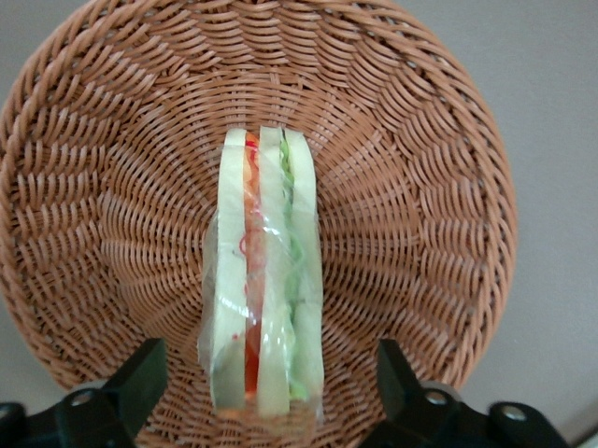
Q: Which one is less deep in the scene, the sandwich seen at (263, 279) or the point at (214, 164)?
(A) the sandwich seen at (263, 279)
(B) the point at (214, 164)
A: (A) the sandwich seen at (263, 279)
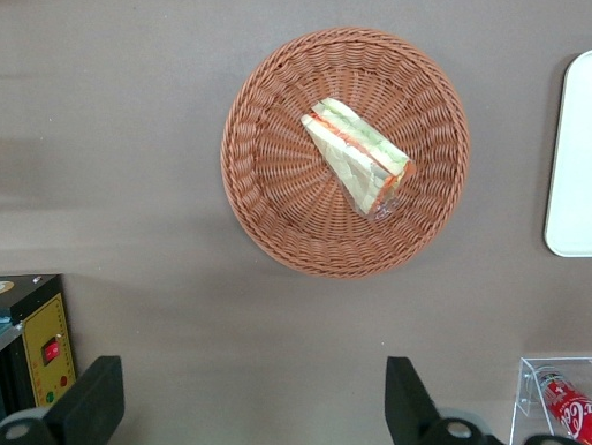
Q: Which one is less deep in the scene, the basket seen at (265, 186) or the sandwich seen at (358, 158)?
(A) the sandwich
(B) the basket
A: (A) the sandwich
